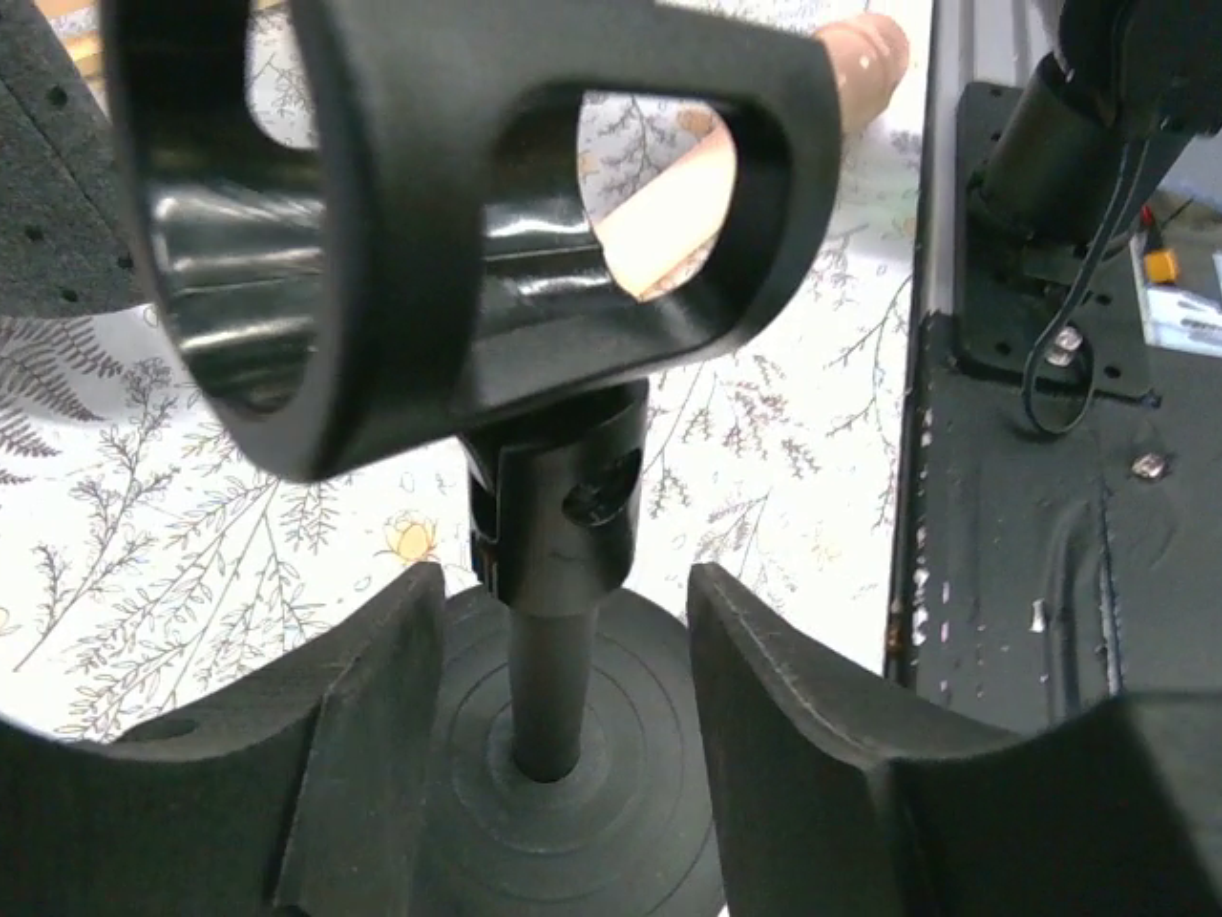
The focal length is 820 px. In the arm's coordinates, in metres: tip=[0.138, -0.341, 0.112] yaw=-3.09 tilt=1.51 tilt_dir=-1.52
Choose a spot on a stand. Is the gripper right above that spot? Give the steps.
Stand: at (569, 812)
Going straight down, the gripper lands at: (566, 728)
Gap right in the image ≈ 0.002 m
Gap up in the image ≈ -0.020 m
Image right, in the arm's axes = (cos(yaw), sin(yaw)) = (cos(-3.09), sin(-3.09)) = (-0.999, -0.052)
Image up, in the arm's axes = (-sin(yaw), cos(yaw)) = (0.052, -0.999)
Move = gap right * image right + gap up * image up = 0.002 * (-0.999, -0.052) + (-0.020) * (0.052, -0.999) = (-0.003, 0.020) m
Goal = tip + move = (0.138, -0.341) + (-0.003, 0.020) = (0.135, -0.321) m
Distance to move = sqrt((-0.003)^2 + 0.020^2) = 0.02022 m
Lined up (within 0.02 m)? 0.02022 >= 0.02, so no
